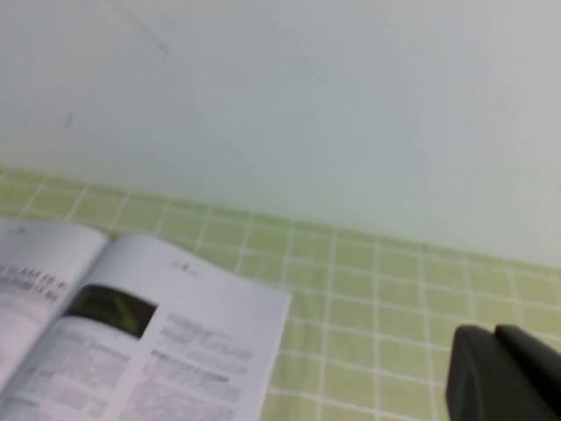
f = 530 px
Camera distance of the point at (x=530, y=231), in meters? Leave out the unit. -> 0.575
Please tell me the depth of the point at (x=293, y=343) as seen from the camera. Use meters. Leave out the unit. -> 0.492
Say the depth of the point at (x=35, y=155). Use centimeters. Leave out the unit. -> 63.7
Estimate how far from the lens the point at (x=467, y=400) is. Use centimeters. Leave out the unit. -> 10.4
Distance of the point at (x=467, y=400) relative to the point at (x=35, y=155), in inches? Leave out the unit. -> 25.0
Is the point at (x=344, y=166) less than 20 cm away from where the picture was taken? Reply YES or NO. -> NO.
